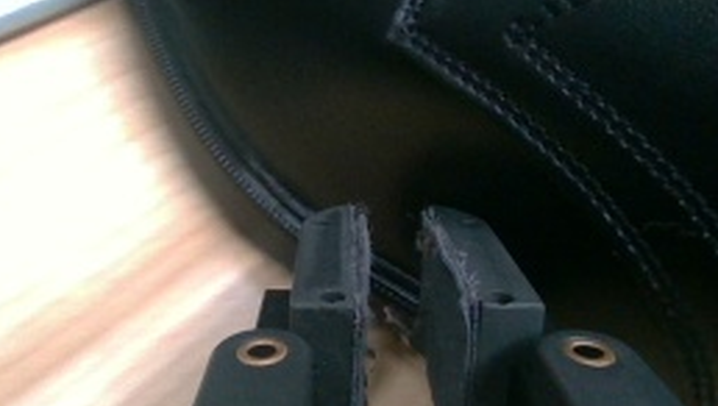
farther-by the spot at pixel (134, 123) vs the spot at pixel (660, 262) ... 7 centimetres
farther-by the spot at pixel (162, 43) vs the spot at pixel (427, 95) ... 4 centimetres
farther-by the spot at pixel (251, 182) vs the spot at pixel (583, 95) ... 4 centimetres
